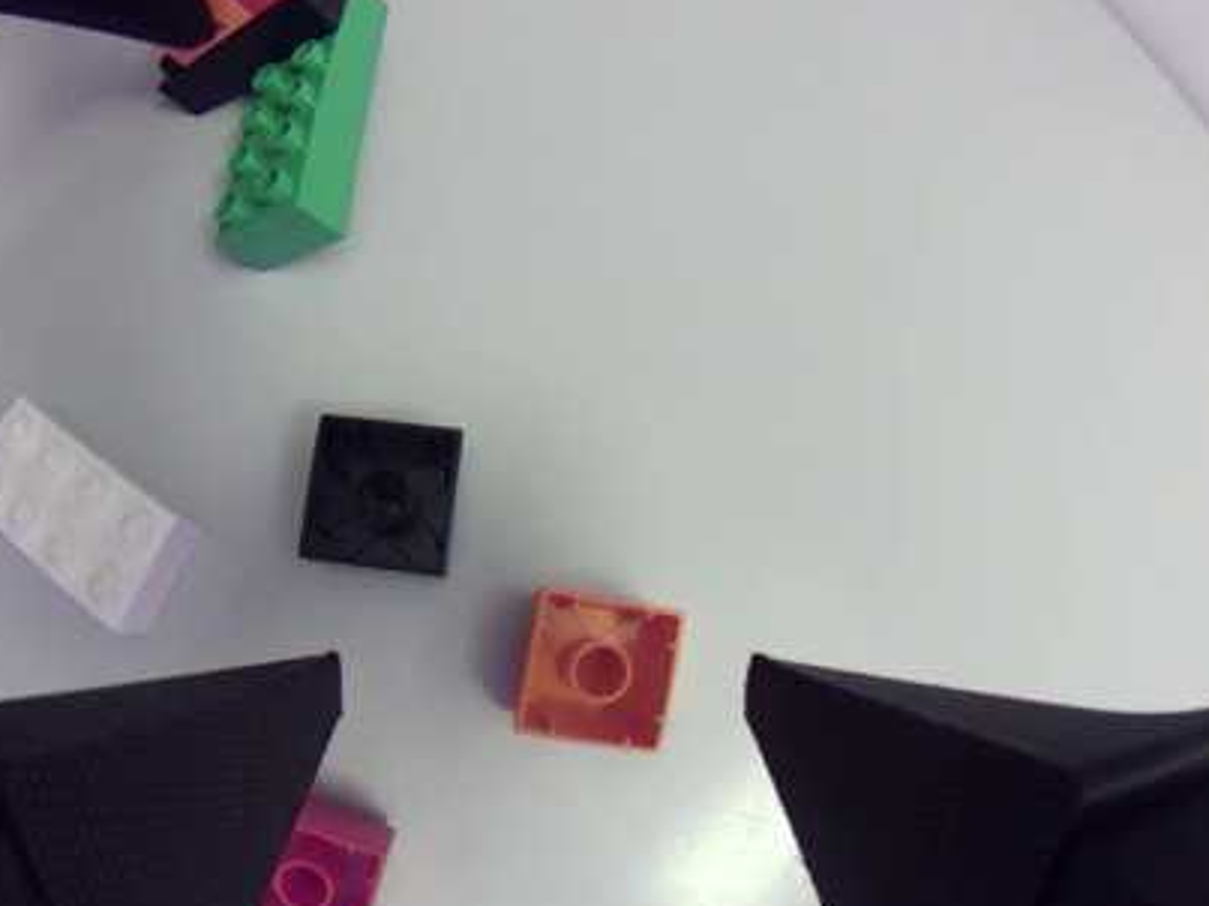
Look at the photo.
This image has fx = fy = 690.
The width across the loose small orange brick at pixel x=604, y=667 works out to 3.2 cm.
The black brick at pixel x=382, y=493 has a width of 3.2 cm.
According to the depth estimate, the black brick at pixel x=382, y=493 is 14.3 cm from the camera.
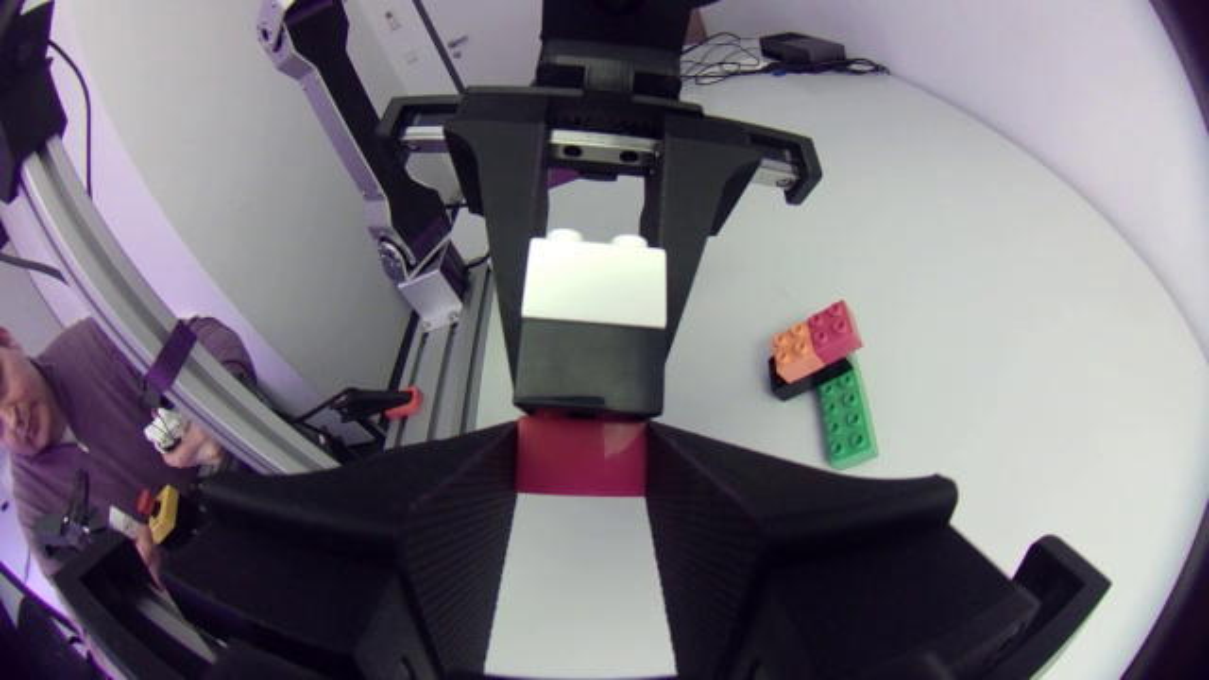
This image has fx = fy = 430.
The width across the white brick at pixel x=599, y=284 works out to 1.8 cm.
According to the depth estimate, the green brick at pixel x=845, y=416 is 25.2 cm from the camera.
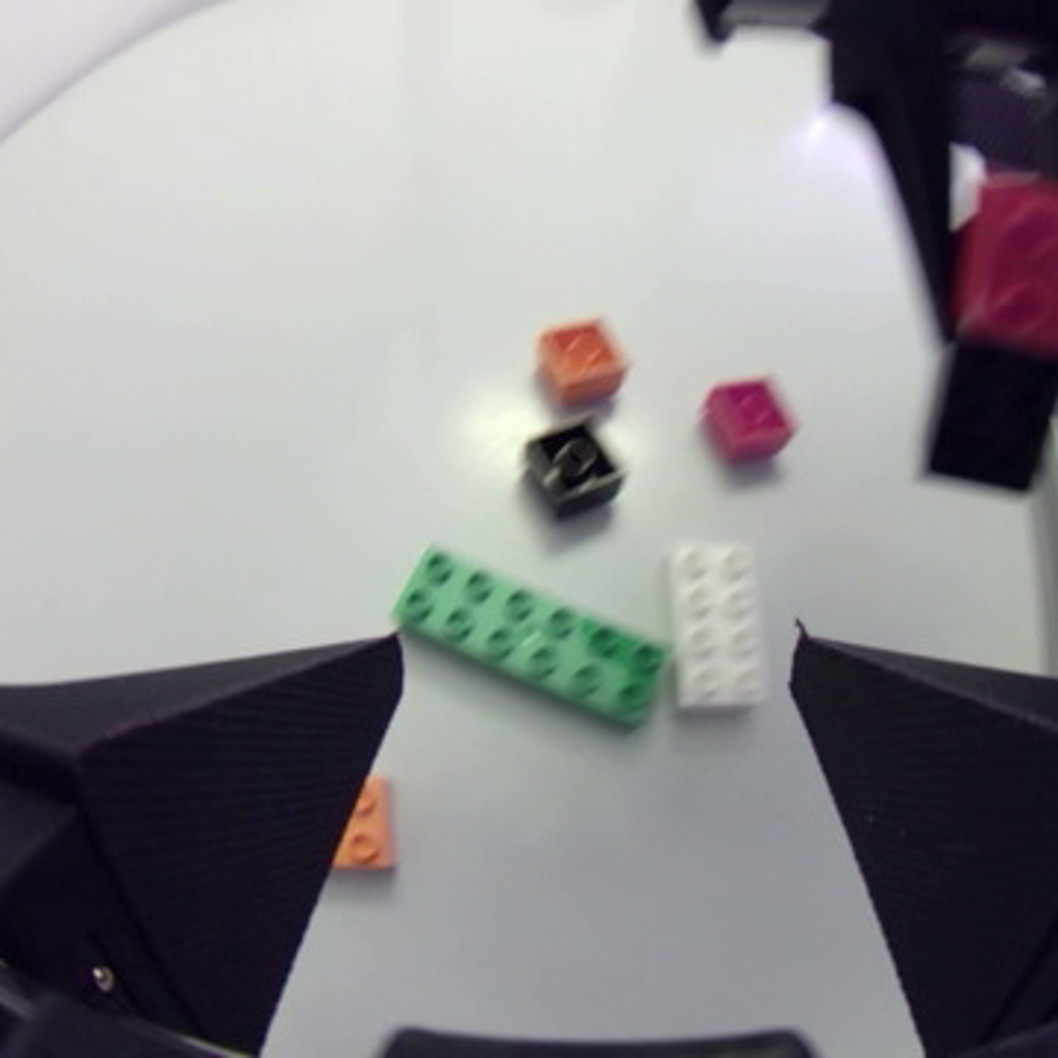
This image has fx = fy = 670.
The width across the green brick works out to 3.3 cm.
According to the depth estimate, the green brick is 23.6 cm from the camera.
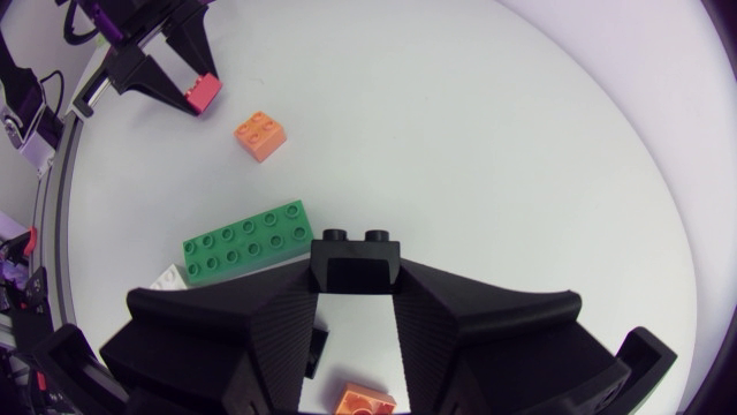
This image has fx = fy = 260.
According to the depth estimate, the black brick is 9.7 cm from the camera.
